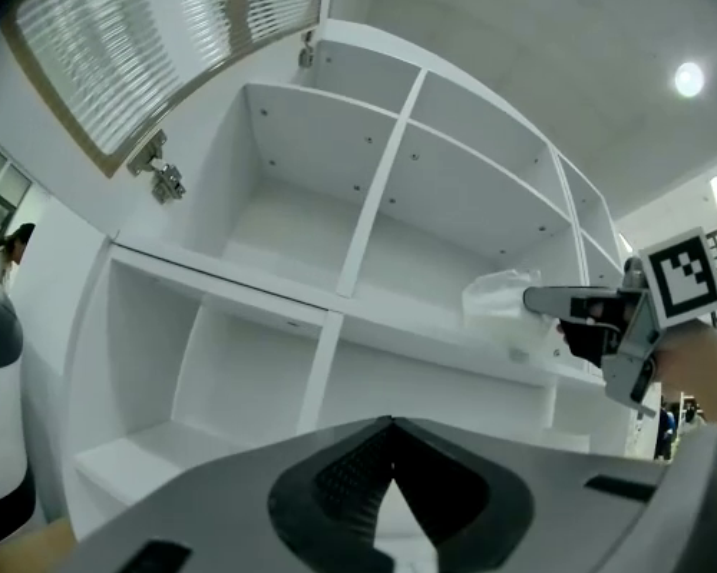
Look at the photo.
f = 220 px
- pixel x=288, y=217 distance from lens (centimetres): 50
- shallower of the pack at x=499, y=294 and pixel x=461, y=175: pack at x=499, y=294
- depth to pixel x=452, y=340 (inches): 8
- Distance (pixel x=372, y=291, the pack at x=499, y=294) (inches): 11
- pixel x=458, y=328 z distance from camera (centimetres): 47
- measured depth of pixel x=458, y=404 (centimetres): 43
